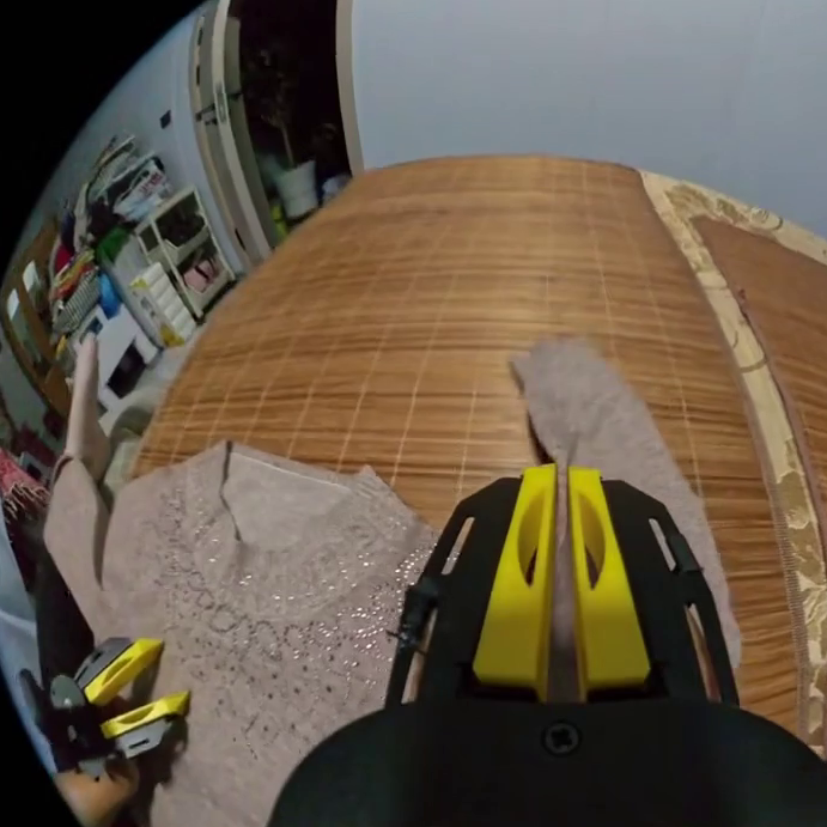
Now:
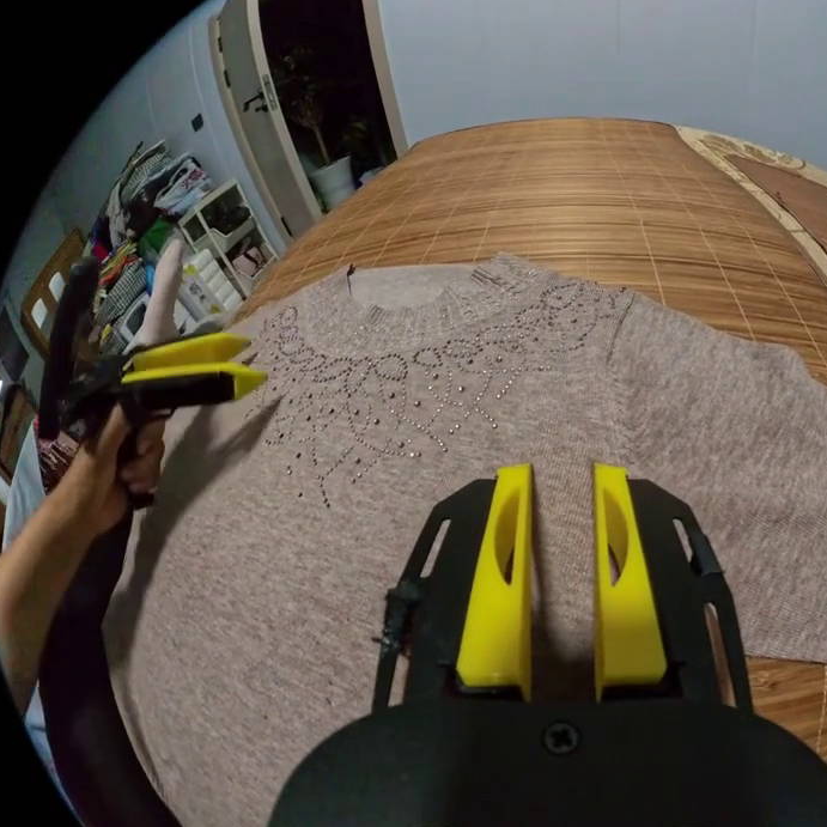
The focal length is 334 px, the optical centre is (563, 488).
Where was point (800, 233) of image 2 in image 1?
[754, 370]
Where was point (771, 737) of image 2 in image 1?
on the gripper
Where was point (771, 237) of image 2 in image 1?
[713, 393]
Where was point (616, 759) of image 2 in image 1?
on the gripper
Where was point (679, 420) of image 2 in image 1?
hidden
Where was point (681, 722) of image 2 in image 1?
on the gripper
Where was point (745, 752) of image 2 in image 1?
on the gripper
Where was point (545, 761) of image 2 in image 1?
on the gripper
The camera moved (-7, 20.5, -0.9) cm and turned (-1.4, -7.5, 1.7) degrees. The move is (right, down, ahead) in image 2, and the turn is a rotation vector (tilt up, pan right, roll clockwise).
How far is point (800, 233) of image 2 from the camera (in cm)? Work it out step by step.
Same point in image 1: (754, 370)
Lens distortion: too large to triangulate
Depth by eye ≈ 32.0 cm
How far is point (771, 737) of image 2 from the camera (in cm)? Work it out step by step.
Same point in image 1: it moves with the camera, so can't triangulate
Depth by eye ≈ 4.2 cm
